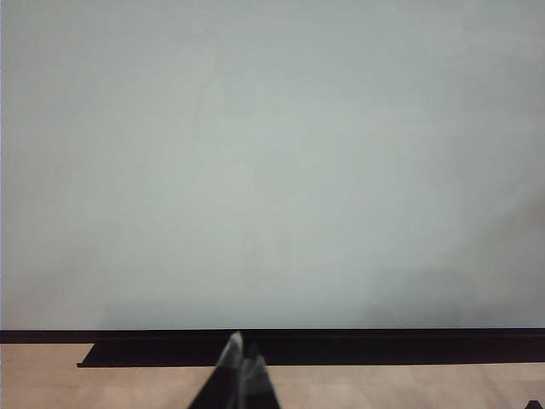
The straight-line distance between the gripper tips and the whiteboard @ 273,170 is 10.1 inches.
